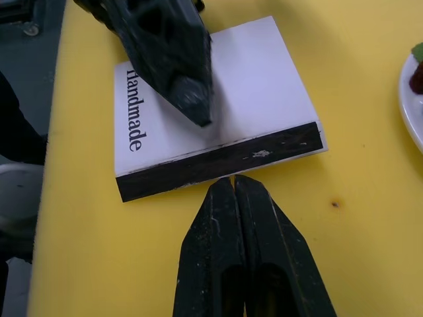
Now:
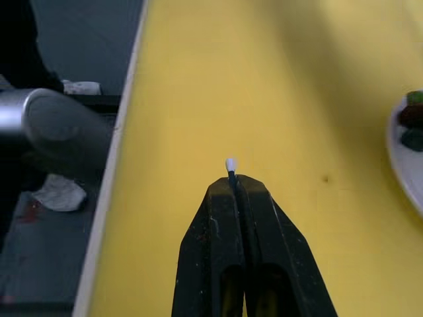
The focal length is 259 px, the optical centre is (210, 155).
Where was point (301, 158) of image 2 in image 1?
[294, 183]
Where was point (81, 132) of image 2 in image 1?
hidden
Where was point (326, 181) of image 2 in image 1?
[336, 205]
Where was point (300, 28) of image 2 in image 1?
[252, 15]
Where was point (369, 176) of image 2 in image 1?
[396, 181]
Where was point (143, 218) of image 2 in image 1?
out of view
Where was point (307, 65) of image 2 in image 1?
hidden
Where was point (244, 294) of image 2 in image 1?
on the gripper
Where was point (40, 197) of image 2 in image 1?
hidden
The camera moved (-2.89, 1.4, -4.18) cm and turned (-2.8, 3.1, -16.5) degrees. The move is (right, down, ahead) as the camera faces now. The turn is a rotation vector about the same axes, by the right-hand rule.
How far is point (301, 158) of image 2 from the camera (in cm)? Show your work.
Match in image 1: (294, 183)
Lens distortion: small
Corrected for the turn = (294, 183) rotated by (2.8, -3.1, 16.5) degrees = (269, 190)
Parallax in x = 269 − 301 = -32 px
Pixels from centre = 269 − 210 = 59 px
Depth = (focal length × move right − pixels from centre × move ahead) ÷ parallax = (259 × (-2.89) − 59 × (-4.18)) ÷ (-32) = (-748.51 − (-246.62)) ÷ (-32) = -501.89 ÷ (-32) = 15.7 cm
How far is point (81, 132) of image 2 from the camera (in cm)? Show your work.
Match in image 1: hidden, so can't triangulate
Estimated depth ≈ 32.2 cm
